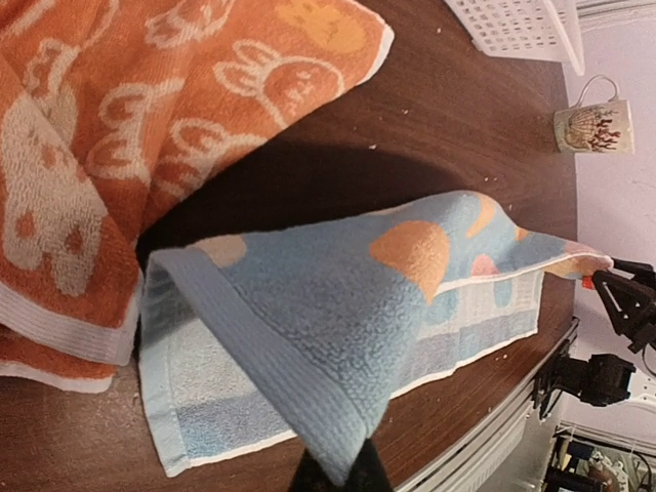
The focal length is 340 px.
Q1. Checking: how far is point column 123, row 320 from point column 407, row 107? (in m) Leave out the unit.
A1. 0.225

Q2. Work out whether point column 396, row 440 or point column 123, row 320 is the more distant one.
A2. point column 396, row 440

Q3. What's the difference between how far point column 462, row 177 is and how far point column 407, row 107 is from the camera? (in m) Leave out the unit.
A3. 0.052

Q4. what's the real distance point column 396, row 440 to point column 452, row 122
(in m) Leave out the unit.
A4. 0.274

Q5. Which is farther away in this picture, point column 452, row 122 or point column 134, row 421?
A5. point column 452, row 122

